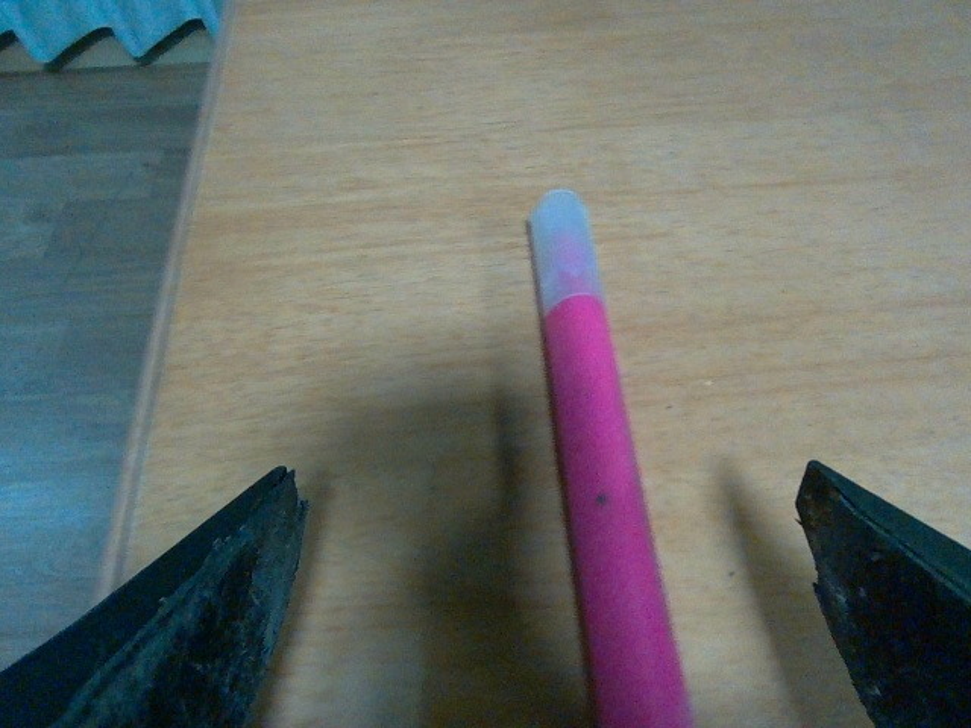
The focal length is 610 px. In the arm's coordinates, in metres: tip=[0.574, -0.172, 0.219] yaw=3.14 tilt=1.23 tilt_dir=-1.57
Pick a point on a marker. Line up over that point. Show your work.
Marker: pixel (600, 487)
Spot straight below the gripper: (530, 555)
Gap right in the picture ~ 0.013 m
Gap up in the picture ~ 0.008 m
Picture right, in the arm's axes = (cos(yaw), sin(yaw)) = (cos(3.14), sin(3.14)) = (-1.000, 0.002)
Picture up, in the arm's axes = (-sin(yaw), cos(yaw)) = (-0.002, -1.000)
Move = gap right * picture right + gap up * picture up = 0.013 * (-1.000, 0.002) + 0.008 * (-0.002, -1.000) = (-0.013, -0.008) m
Goal = tip + move = (0.574, -0.172) + (-0.013, -0.008) = (0.561, -0.180) m
Length of the move = sqrt((-0.013)**2 + (-0.008)**2) = 0.015 m
Already lined up (within 0.02 m)? 0.015 < 0.02, so yes
